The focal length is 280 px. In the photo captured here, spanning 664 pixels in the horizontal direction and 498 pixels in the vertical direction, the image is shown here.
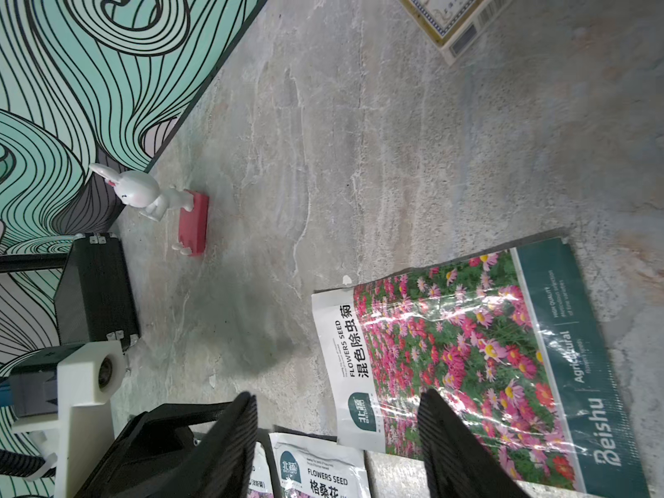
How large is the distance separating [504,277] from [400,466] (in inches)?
5.61

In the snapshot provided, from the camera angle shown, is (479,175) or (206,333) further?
(206,333)

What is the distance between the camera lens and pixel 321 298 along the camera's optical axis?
0.23 m

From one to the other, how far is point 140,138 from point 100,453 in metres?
0.40

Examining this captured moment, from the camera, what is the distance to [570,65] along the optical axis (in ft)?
0.44

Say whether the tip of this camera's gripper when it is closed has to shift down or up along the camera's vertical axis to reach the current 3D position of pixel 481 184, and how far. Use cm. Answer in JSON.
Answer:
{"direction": "up", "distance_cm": 8.4}

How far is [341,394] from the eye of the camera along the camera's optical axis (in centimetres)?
22.4

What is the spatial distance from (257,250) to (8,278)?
78.5 cm

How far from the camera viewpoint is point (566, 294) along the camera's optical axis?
0.14 meters

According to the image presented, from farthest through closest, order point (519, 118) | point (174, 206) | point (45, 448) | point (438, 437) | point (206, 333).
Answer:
point (206, 333)
point (174, 206)
point (45, 448)
point (519, 118)
point (438, 437)

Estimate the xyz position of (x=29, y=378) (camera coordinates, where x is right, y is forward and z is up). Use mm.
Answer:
(-180, 166, -71)

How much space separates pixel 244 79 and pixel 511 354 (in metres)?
0.31

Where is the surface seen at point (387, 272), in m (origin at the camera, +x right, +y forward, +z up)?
(0.039, 0.196, -0.015)

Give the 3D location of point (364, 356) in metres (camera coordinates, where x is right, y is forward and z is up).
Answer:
(0.024, 0.210, -0.075)

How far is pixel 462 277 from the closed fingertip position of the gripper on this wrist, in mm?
108

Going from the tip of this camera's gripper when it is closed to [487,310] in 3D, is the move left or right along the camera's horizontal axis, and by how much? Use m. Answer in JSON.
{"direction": "right", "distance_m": 0.087}

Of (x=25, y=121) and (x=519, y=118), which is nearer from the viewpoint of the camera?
(x=519, y=118)

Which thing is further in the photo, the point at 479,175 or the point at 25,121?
the point at 25,121

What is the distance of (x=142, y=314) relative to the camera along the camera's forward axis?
1.574 feet

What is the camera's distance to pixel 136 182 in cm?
28.3

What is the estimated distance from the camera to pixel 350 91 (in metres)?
0.21

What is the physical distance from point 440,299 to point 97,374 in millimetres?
216

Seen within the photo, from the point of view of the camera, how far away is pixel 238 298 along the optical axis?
0.30m

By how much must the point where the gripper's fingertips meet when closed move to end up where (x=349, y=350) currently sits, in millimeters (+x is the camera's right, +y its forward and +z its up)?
(13, 122, -24)

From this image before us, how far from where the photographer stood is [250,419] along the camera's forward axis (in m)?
0.10

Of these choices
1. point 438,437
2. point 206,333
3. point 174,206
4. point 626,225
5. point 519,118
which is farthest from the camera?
point 206,333

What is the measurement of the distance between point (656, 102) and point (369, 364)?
19.6cm
